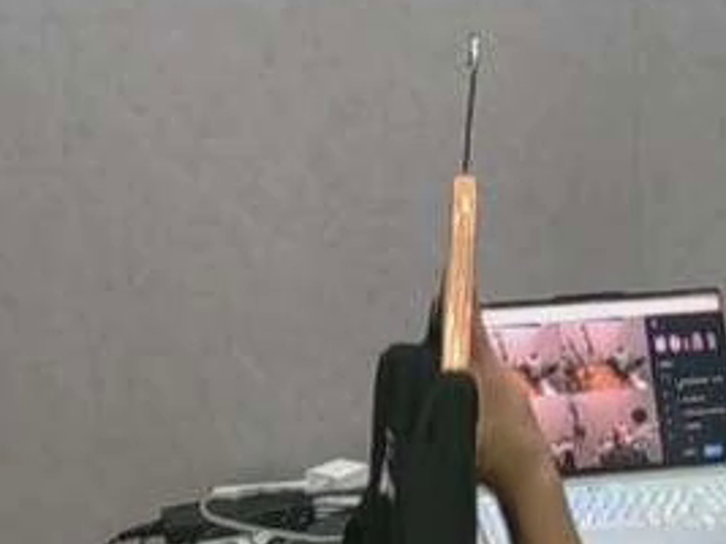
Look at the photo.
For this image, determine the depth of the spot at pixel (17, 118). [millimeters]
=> Somewhere near 1486 millimeters.
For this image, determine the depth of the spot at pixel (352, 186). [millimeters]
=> Somewhere near 1506 millimeters.
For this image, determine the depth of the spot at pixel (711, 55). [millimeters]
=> Somewhere near 1500 millimeters.
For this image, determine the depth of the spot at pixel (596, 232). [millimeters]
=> Somewhere near 1521 millimeters.
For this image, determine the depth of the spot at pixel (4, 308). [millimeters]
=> Somewhere near 1510 millimeters.
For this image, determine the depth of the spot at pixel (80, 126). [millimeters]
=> Somewhere near 1489 millimeters.
